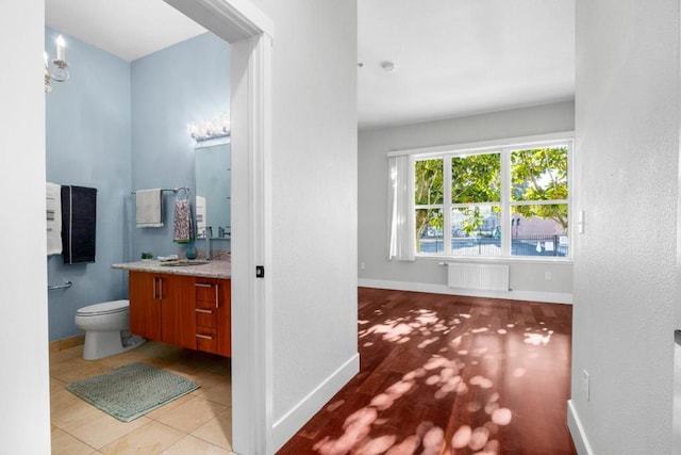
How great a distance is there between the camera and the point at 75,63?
319cm

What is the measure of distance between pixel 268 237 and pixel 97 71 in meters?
3.11

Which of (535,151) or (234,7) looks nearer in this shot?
(234,7)

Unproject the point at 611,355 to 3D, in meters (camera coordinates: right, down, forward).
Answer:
(0.95, 0.45, 1.20)

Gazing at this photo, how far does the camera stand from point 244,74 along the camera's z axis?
159 centimetres

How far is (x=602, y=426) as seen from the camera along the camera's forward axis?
4.24 feet

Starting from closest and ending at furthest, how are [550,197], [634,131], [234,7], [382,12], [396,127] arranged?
[634,131] → [234,7] → [382,12] → [550,197] → [396,127]

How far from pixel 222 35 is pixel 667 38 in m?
1.58

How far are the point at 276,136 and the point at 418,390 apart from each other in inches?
73.6

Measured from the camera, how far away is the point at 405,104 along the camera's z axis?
4969mm

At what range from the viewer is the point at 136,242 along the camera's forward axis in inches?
142

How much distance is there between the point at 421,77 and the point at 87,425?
4.30 meters

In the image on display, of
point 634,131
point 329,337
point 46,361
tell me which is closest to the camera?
point 46,361

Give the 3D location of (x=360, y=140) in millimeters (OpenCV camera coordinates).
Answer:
(362, -1606, 6305)

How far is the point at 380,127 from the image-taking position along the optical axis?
6.07 meters

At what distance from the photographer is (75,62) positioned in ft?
10.5

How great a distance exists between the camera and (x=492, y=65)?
12.3 feet

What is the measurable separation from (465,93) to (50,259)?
4.94 meters

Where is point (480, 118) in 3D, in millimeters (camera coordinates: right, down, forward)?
(2179, -1690, 5332)

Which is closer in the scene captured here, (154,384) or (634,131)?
(634,131)

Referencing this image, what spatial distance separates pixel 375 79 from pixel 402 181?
210cm

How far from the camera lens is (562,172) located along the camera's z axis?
494 centimetres

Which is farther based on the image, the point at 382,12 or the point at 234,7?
the point at 382,12
